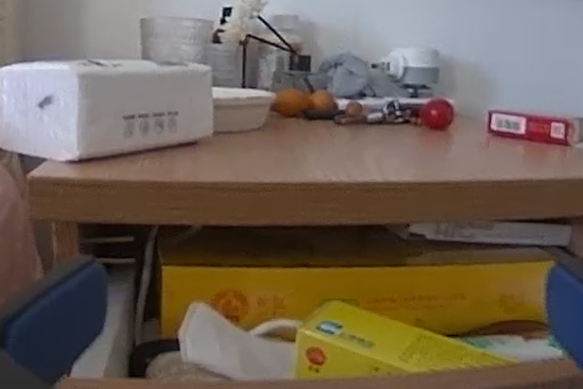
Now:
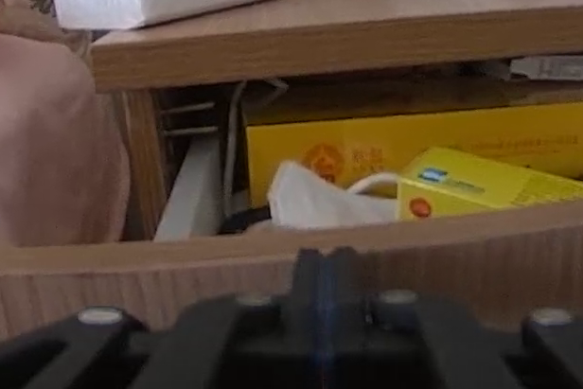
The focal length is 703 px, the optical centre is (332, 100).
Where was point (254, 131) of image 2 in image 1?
[168, 270]
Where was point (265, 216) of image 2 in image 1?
[173, 348]
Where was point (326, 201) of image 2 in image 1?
[231, 342]
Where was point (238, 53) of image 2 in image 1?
[162, 200]
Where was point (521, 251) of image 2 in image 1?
out of view
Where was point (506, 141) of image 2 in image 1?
[400, 296]
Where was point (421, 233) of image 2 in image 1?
out of view
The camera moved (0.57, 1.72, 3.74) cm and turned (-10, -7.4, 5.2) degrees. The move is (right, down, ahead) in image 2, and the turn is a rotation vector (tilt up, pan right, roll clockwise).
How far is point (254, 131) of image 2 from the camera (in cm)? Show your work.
Match in image 1: (168, 270)
Lens distortion: too large to triangulate
Depth: about 37.0 cm
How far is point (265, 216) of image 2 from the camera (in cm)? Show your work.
Match in image 1: (173, 348)
Lens distortion: too large to triangulate
Depth: about 36.6 cm
